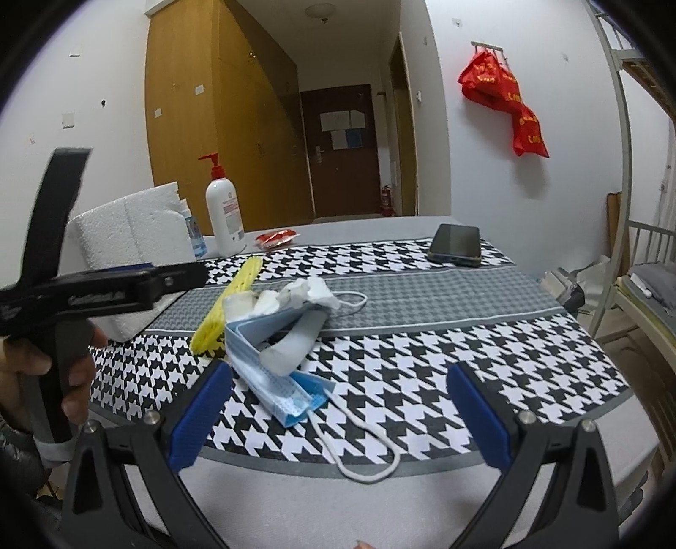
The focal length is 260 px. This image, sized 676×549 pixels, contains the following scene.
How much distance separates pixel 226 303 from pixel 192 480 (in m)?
0.134

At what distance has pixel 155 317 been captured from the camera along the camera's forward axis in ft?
0.921

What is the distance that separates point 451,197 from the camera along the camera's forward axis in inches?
47.54

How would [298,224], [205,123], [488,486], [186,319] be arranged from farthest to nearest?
[298,224], [205,123], [186,319], [488,486]

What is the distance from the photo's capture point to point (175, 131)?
119.1 cm

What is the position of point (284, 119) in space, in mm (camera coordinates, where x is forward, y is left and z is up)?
(2483, 621, 1938)

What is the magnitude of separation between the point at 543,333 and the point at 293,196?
9.927 ft

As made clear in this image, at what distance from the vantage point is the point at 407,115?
2.192 meters

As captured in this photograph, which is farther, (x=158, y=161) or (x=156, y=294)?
(x=158, y=161)

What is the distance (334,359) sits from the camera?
199 millimetres

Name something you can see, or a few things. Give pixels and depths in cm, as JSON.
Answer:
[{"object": "sleeve", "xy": [213, 321], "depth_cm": 19.8}, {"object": "crumpled blue masks", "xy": [279, 359], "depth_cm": 15.0}]

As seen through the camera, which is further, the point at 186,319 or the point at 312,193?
the point at 312,193

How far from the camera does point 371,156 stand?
3.477 metres

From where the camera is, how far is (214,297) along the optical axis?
31.9 cm

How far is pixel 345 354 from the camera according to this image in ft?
0.663

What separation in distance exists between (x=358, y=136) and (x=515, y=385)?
12.930 feet

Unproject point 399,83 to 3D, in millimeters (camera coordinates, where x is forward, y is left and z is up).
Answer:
(2020, -638, 2118)

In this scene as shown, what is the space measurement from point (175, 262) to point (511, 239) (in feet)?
5.185
